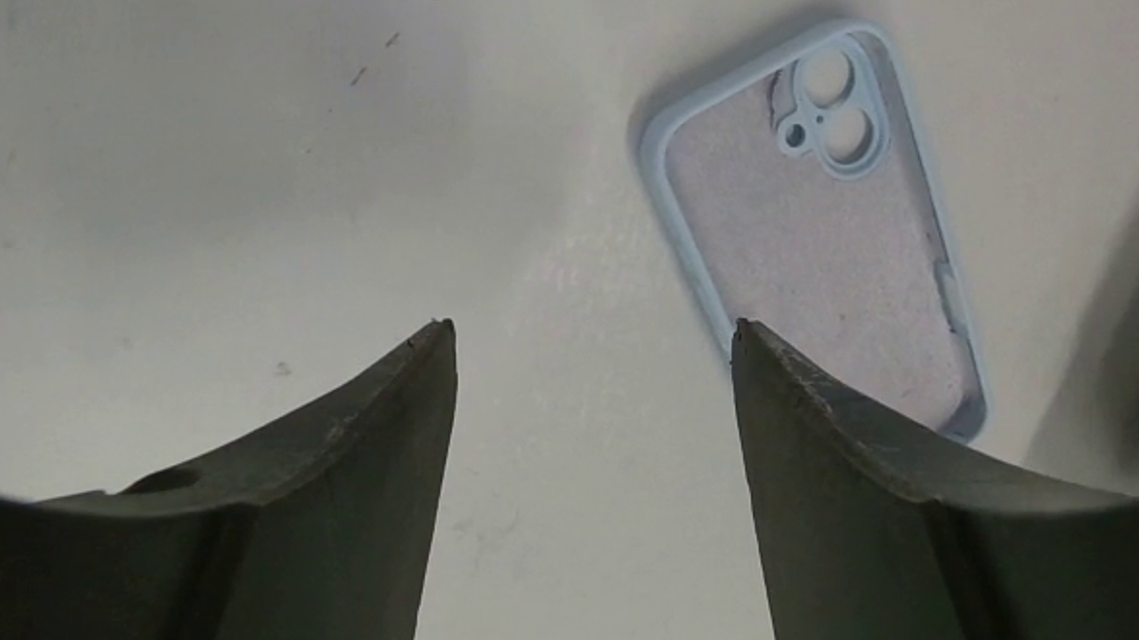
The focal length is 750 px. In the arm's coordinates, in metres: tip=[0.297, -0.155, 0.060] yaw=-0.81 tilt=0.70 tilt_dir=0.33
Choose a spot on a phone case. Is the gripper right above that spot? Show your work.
Phone case: at (796, 204)
Going straight down, the gripper lands at: (532, 270)
Error right in the picture ~ 0.078 m
Error up in the picture ~ 0.012 m
Picture right, in the arm's axes = (cos(yaw), sin(yaw)) = (cos(-0.81), sin(-0.81)) = (0.689, -0.724)
Picture up, in the arm's axes = (-sin(yaw), cos(yaw)) = (0.724, 0.689)
Move = error right * picture right + error up * picture up = 0.078 * (0.689, -0.724) + 0.012 * (0.724, 0.689) = (0.062, -0.048) m
Goal = tip + move = (0.297, -0.155) + (0.062, -0.048) = (0.359, -0.203) m
Length of the move = sqrt(0.062**2 + (-0.048)**2) = 0.078 m
Lined up (within 0.02 m)? 0.078 >= 0.02, so no
